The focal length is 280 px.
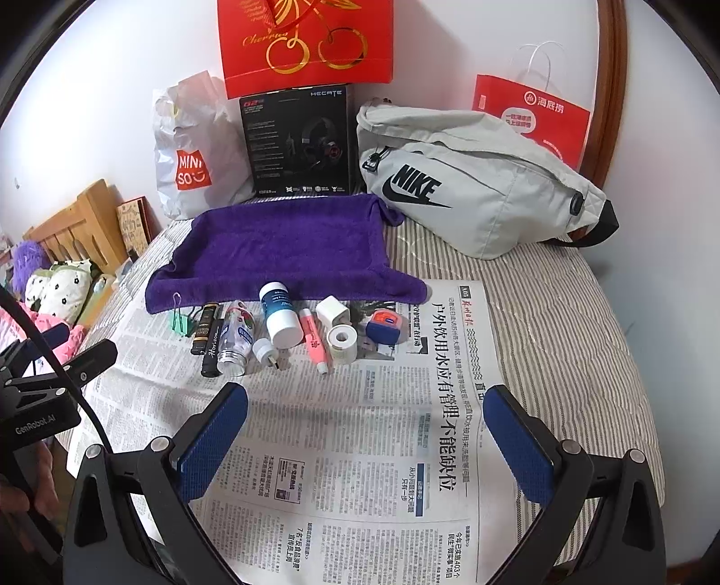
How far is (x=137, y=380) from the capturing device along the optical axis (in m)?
0.250

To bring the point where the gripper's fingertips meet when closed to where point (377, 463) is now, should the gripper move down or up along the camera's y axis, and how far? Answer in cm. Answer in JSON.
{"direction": "down", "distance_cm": 9.8}

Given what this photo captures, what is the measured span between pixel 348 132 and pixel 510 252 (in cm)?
35.9

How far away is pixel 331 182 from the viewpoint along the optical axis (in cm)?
51.9

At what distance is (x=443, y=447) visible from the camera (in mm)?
217

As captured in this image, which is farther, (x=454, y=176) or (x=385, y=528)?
(x=454, y=176)

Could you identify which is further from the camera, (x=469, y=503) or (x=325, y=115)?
(x=325, y=115)

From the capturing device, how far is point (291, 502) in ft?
0.610

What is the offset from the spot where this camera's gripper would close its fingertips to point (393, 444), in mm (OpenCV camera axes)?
(23, 85, 92)

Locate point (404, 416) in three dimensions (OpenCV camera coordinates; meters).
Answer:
(0.034, 0.096, 0.227)

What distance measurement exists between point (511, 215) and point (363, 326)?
24.2 cm

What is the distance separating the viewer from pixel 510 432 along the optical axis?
0.266 feet

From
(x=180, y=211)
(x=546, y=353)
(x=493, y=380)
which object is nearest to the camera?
(x=493, y=380)

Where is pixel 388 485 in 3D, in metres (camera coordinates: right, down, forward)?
(0.019, 0.151, 0.198)

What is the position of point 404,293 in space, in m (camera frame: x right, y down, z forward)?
(0.047, -0.016, 0.331)

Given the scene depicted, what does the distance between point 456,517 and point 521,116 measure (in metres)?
0.585

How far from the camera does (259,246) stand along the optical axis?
16.50 inches

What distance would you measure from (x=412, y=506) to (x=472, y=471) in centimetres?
6.2

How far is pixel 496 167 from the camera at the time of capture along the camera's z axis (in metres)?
0.305

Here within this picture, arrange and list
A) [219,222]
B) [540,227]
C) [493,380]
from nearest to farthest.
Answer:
1. [493,380]
2. [540,227]
3. [219,222]

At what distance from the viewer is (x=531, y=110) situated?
33.8 centimetres

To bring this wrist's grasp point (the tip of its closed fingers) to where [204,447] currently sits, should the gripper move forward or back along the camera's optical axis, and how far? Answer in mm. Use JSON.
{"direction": "back", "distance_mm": 60}

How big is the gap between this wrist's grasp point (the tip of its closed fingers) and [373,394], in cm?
13.5

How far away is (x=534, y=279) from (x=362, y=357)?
293 millimetres

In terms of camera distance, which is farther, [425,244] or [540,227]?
[425,244]

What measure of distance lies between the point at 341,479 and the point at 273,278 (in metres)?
0.235

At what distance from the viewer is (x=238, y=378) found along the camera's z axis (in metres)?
0.268
